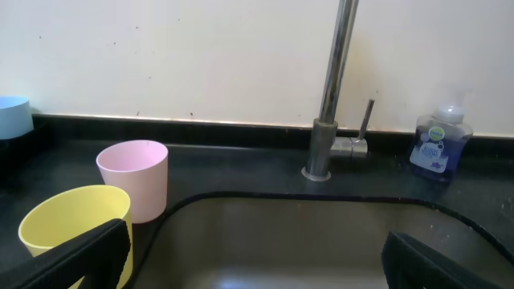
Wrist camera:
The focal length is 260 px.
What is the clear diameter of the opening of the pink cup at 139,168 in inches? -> 2.6
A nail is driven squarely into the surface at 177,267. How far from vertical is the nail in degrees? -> 87
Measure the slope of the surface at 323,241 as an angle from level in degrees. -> 87
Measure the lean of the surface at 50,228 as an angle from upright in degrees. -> 14
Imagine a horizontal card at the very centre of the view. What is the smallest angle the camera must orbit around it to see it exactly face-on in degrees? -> 63
